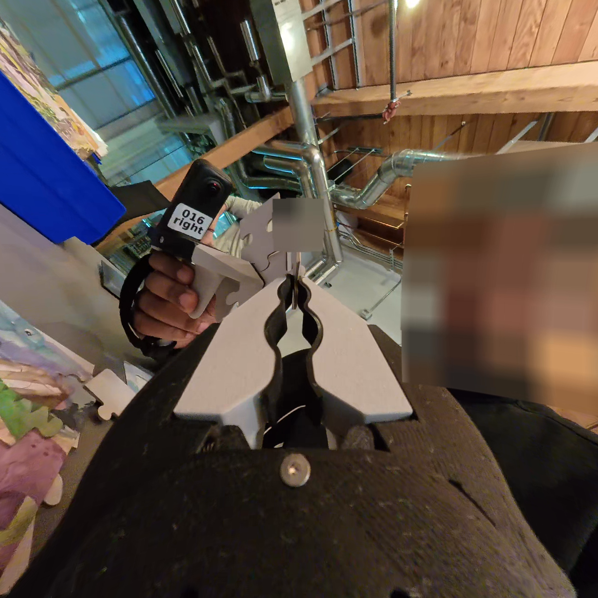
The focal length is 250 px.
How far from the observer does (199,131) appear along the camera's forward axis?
3947 mm

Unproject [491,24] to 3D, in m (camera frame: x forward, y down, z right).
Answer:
(1.663, -1.818, 1.277)

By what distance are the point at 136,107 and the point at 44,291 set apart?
263.52 inches

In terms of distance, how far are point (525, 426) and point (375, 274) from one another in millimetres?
3282

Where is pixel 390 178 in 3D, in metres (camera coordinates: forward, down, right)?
(2.187, -1.047, 0.797)

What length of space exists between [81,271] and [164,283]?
0.237 meters

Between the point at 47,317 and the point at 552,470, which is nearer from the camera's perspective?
the point at 47,317

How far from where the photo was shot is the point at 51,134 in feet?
0.944

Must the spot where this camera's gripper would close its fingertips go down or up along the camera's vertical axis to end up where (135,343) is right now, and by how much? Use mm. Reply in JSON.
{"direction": "down", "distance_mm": 60}

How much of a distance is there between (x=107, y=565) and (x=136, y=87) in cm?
694.9

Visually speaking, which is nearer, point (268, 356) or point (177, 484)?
point (177, 484)

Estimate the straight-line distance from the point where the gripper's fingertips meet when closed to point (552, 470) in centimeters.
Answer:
33.4

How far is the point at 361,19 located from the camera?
2213 mm

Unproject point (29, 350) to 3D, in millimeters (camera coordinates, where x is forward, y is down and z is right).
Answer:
(163, 34, -175)

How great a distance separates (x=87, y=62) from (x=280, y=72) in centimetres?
443.0

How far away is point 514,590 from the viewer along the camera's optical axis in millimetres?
37

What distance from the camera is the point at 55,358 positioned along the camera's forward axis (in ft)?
0.587

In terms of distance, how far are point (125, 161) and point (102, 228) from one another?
593.8 cm

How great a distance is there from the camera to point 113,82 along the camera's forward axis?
14.999ft

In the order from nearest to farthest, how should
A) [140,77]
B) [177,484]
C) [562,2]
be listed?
[177,484]
[562,2]
[140,77]

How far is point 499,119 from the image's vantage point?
191.8 centimetres

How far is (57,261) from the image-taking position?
0.312 m

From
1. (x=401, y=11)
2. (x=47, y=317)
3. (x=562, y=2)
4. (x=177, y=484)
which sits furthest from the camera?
(x=401, y=11)

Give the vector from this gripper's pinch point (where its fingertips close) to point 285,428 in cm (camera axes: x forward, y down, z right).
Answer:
(23.6, 21.6, -2.2)

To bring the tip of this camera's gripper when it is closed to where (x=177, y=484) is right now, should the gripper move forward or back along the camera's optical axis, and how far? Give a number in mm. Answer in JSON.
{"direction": "back", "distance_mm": 105}

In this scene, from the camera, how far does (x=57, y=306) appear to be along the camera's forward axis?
0.231 metres

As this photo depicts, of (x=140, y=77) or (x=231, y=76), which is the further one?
(x=140, y=77)
